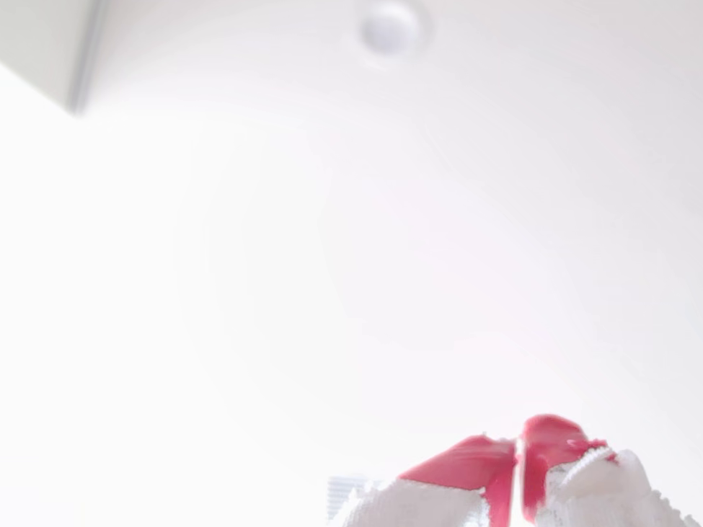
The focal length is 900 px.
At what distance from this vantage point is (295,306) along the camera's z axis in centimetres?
83.9

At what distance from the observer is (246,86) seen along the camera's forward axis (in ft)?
2.767

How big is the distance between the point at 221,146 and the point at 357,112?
135mm

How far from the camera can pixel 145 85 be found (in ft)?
2.784

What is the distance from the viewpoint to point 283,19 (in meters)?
0.842

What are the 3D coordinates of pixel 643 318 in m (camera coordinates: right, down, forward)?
(0.277, 0.053, 0.818)

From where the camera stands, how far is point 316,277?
838mm

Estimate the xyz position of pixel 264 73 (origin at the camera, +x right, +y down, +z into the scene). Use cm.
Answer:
(-8.6, -18.4, 84.3)

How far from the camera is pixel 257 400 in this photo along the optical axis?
84.0 centimetres

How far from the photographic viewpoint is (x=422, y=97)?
83.4 cm

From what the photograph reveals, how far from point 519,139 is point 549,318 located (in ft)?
0.564

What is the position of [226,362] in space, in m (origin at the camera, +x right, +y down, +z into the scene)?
(-0.121, 0.094, 0.842)

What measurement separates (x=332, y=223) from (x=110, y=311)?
9.36 inches

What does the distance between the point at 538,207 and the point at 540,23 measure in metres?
0.182

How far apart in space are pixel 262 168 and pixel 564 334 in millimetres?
326

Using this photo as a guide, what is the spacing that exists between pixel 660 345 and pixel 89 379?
0.562 metres

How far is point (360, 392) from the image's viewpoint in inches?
32.84

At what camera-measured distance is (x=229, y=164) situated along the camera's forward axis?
0.844 m
